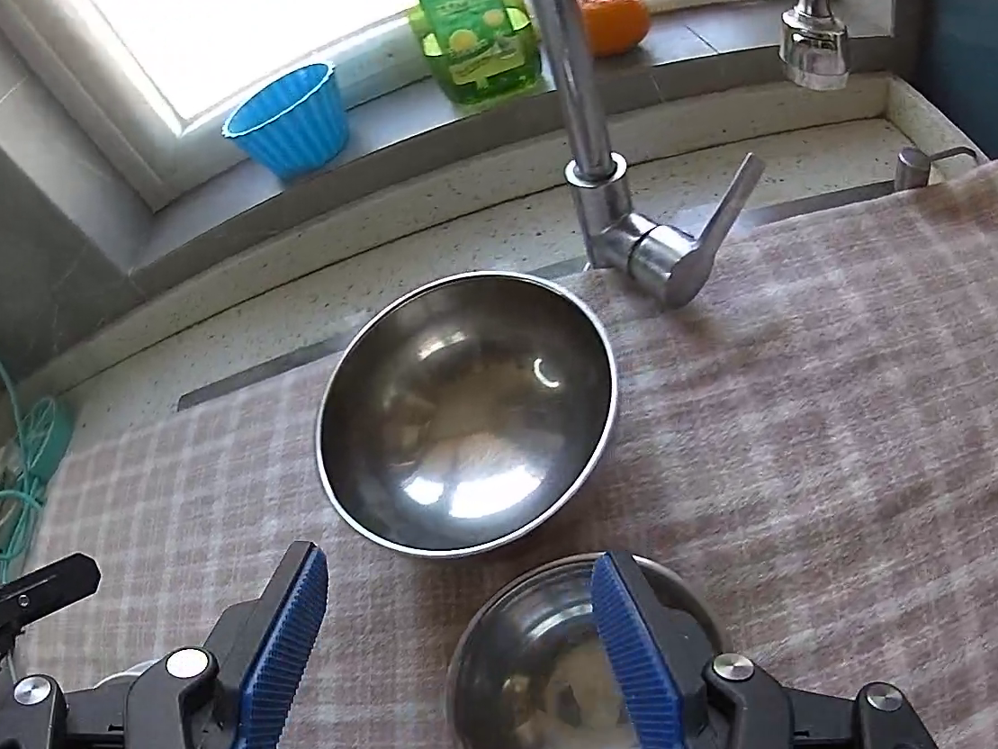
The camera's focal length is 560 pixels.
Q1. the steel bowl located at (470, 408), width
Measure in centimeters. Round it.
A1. ~14 centimeters

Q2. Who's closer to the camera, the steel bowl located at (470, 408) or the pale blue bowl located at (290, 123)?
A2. The steel bowl

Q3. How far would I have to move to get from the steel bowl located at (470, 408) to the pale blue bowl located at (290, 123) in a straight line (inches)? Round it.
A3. ~11 inches

